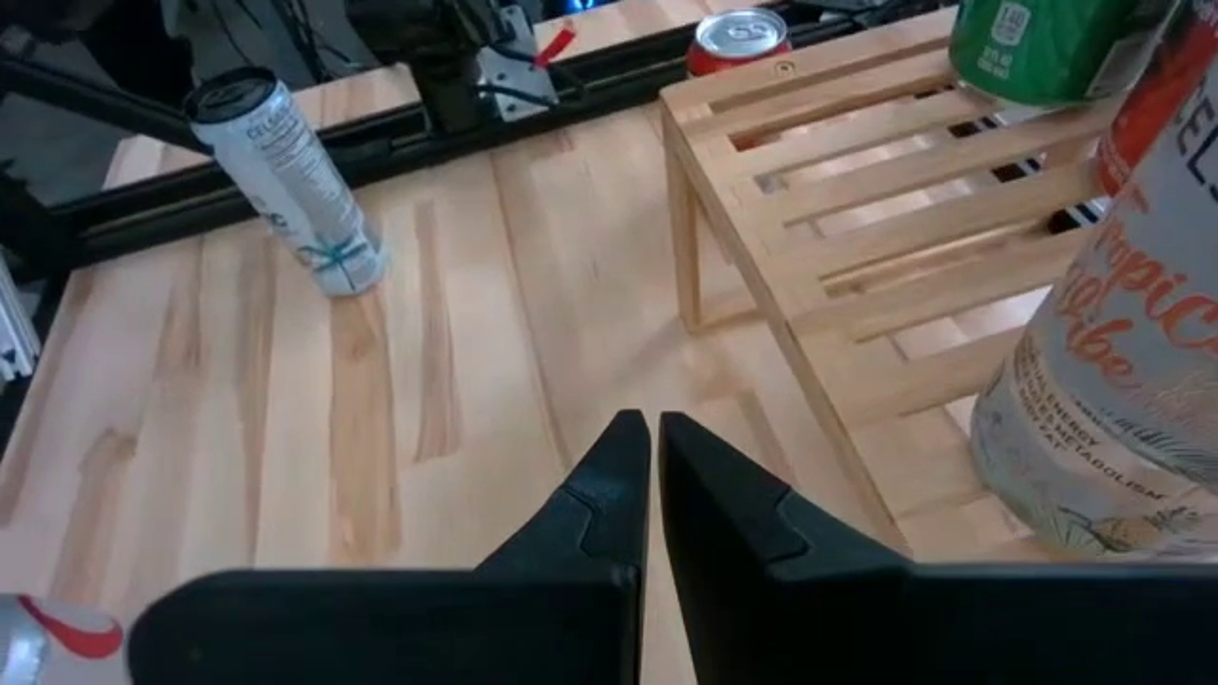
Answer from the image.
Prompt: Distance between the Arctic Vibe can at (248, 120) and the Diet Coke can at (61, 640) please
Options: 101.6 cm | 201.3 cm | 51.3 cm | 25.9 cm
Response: 25.9 cm

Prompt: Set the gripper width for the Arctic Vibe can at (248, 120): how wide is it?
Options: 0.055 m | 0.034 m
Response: 0.055 m

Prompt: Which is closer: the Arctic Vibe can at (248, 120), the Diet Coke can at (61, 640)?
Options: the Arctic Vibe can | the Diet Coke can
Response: the Diet Coke can

